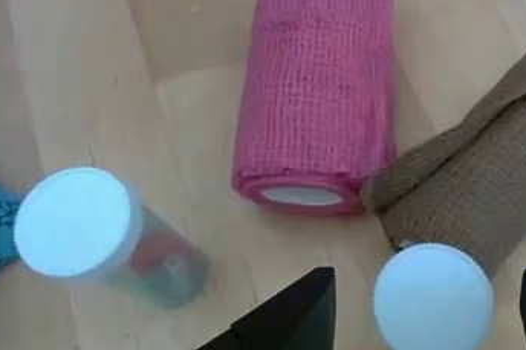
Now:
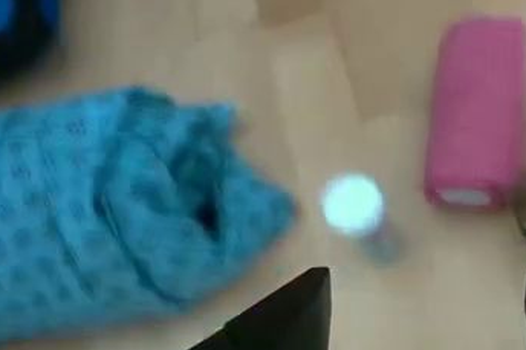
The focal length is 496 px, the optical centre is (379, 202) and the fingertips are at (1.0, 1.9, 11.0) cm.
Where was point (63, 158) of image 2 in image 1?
out of view
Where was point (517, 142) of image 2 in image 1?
[378, 113]
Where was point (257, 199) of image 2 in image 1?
out of view
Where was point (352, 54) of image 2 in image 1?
out of view
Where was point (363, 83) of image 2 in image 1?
[155, 26]
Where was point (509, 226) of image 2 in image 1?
[372, 235]
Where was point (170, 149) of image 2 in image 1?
out of view
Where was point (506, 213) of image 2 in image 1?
[366, 216]
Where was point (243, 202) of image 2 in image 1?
out of view
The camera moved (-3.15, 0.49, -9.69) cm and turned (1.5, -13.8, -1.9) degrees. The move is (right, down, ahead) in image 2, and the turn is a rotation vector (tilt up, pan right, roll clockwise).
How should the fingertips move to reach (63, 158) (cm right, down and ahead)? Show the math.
Match in image 1: out of view, so can't triangulate
Depth ≈ 23.5 cm
Right of the camera = (x − centre x) × depth / focal length = (63 − 379) × 23.5 / 496 = -15.0 cm
Down from the camera = (y − centre y) × depth / focal length = (158 − 202) × 23.5 / 496 = -2.1 cm
Offset = (right, down, depth) − fingertips = (-15.0, -2.1, 23.5) − (1.0, 1.9, 11.0) = (-16.0, -4.0, 12.5) cm
Between the fingers? no
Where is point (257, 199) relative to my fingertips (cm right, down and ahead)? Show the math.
Match in image 1: out of view, so can't triangulate
Depth ≈ 29.2 cm
Right of the camera = (x − centre x) × depth / focal length = (257 − 379) × 29.2 / 496 = -7.2 cm
Down from the camera = (y − centre y) × depth / focal length = (199 − 202) × 29.2 / 496 = -0.2 cm
Offset = (right, down, depth) − fingertips = (-7.2, -0.2, 29.2) − (1.0, 1.9, 11.0) = (-8.2, -2.1, 18.2) cm
Between the fingers? no
